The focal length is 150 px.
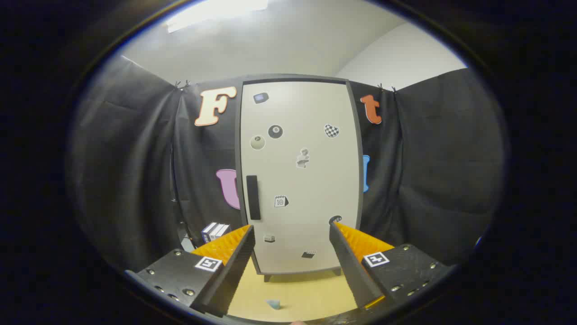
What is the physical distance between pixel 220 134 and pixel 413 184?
1.38 m

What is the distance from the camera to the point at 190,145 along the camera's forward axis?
0.79 metres

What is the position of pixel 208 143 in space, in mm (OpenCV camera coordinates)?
(-526, -181, 819)

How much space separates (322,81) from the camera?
401mm

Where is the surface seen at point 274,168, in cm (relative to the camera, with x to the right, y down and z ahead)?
(-4.7, 0.1, 40.4)

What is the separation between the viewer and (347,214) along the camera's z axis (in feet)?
1.38

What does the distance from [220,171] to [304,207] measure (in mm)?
649

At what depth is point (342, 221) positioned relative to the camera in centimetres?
41.9

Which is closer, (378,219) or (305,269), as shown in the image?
(305,269)

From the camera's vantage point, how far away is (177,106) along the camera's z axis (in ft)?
2.43

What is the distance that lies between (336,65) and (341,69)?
0.13 metres

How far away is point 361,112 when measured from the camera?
0.91m

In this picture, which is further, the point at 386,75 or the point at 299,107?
the point at 386,75

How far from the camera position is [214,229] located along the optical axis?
612 millimetres

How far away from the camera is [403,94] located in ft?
2.61

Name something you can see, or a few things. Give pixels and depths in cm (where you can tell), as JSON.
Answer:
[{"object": "yellow wooden floor", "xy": [297, 293]}, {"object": "tall cream cabinet", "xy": [299, 176], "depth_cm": 40.8}, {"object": "black vertical handle", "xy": [253, 197], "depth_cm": 40.0}]

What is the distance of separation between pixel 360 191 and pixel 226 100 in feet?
3.12

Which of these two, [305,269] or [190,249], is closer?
[305,269]
